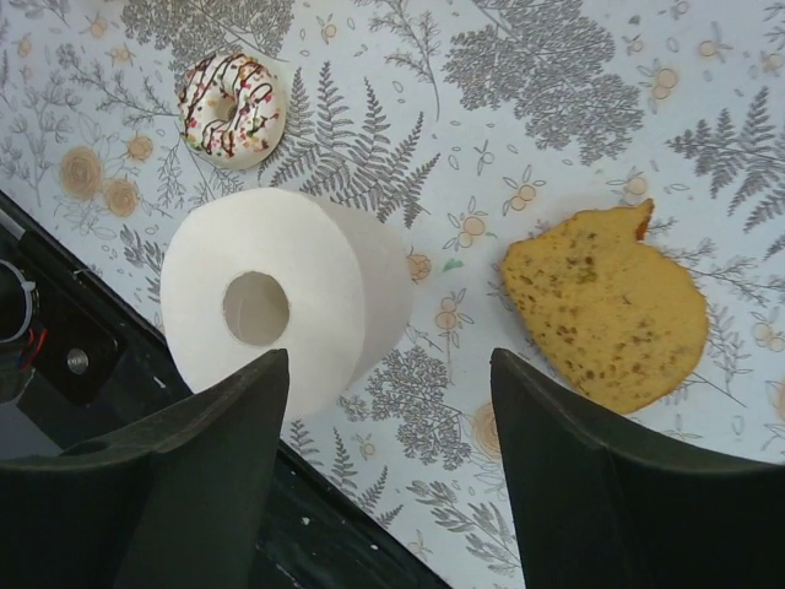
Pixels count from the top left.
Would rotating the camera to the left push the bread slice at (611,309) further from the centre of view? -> yes
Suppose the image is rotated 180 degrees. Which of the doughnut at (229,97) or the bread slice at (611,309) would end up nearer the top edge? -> the bread slice
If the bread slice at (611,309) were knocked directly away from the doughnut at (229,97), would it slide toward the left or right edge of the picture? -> right
